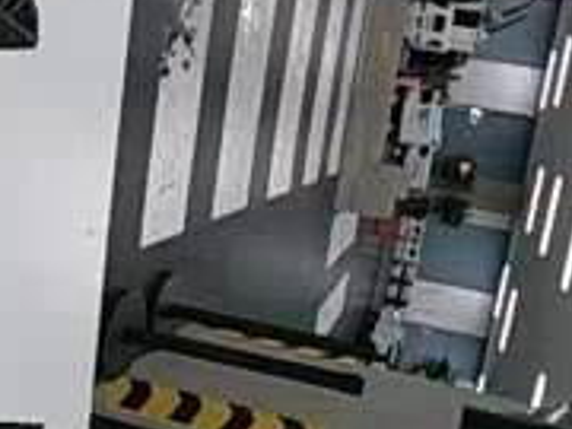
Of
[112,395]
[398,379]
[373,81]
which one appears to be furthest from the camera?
[373,81]

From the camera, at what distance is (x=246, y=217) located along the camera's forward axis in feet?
12.487

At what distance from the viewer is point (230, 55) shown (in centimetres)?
305.0

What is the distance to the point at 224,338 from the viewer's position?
3.079 metres

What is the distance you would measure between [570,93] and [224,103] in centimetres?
901.8

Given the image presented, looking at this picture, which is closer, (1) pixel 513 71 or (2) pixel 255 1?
(2) pixel 255 1

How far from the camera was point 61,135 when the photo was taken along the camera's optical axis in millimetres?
528

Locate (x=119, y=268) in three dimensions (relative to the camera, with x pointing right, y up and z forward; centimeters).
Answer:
(-57.5, -18.8, 239.4)

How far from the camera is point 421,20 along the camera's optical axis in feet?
29.014

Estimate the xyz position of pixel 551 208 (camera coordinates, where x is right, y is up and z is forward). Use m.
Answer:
(4.042, 0.095, 10.433)

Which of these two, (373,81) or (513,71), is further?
(513,71)

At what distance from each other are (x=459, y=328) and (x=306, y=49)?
10.843m

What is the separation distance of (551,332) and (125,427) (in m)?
7.936

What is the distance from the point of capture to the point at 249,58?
10.897 feet

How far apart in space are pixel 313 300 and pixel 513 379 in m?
5.271

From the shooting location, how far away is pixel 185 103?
8.796 feet

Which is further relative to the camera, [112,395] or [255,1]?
[255,1]

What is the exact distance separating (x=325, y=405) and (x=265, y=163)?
1.758 m

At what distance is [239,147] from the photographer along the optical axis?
11.258ft

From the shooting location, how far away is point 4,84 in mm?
451

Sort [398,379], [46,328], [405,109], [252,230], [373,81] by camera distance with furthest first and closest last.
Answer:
[405,109], [373,81], [252,230], [398,379], [46,328]

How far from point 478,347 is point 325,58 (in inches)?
410.54

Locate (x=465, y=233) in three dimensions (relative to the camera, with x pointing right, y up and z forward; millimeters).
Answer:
(3653, -392, 13973)
